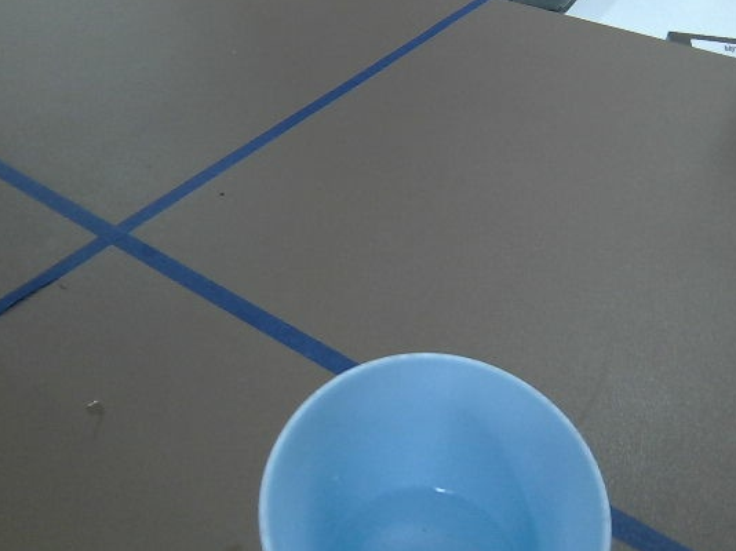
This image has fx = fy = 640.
Query: Is point (696,137) at less than 50cm from the camera? Return a boolean.
Result: True
Query: What's the camera's distance to point (19,302)?
Result: 30.1cm.
Query: Estimate the extra distance from the camera to point (6,66) compared with point (618,420).
Result: Point (6,66) sits 22.3cm further back.
Query: Could you estimate how far point (580,201) is from the camera?
Result: 34.7cm or so.
Query: What's the depth to point (313,108)?
Result: Point (313,108) sits about 42.4cm away.
Query: Quick one: depth of point (153,478)?
Result: Close to 23.5cm.
Query: need distance point (696,137) to point (580,201)
Result: Approximately 11.0cm.
